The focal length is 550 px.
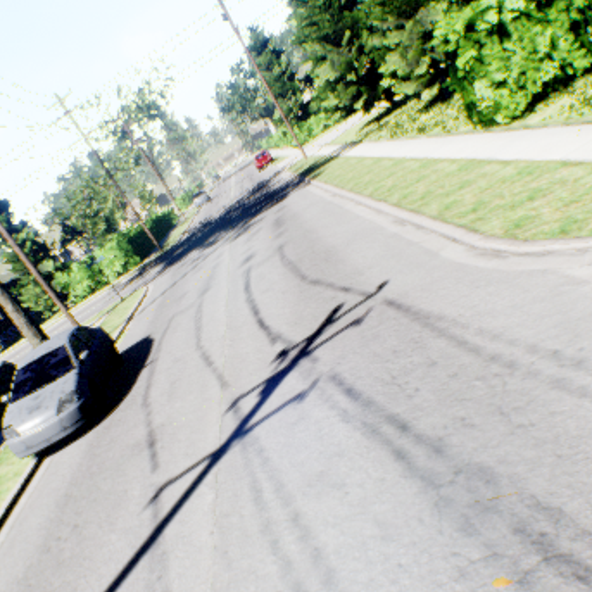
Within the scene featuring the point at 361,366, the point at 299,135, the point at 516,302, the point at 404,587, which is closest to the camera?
the point at 404,587

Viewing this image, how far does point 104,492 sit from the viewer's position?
7.57 m

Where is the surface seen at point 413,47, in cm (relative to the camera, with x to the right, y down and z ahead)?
(463, -993, 2380)

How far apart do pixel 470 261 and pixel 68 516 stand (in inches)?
267

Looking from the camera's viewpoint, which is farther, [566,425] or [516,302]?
[516,302]

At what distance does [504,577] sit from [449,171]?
10.8 m

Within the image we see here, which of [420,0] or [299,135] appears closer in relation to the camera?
[420,0]

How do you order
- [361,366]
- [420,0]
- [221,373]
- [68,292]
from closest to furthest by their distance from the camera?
[361,366]
[221,373]
[420,0]
[68,292]

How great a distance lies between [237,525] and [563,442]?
297cm

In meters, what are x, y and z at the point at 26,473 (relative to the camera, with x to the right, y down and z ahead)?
(-5.19, 3.43, 10.00)

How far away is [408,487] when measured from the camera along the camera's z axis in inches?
175

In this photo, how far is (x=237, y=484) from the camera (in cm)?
586

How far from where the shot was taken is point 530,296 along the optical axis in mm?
6200

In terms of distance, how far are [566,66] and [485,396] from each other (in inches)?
524

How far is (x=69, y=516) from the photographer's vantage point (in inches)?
294

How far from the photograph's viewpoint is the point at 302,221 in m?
18.4

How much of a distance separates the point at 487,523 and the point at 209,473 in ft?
11.8

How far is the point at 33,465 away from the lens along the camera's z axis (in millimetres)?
10275

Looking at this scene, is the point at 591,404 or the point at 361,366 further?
the point at 361,366

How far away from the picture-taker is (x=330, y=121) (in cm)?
5583

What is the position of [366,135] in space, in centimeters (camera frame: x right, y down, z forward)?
(368, -850, 3107)

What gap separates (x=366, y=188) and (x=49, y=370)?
33.1 feet

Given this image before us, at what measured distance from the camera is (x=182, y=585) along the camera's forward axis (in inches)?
188
